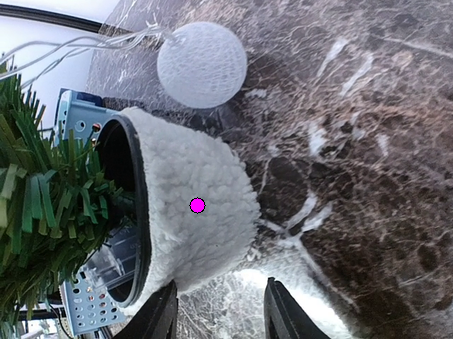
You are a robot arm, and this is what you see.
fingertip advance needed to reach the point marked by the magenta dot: 19 mm
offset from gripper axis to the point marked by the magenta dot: left: 9 mm / up: 33 mm
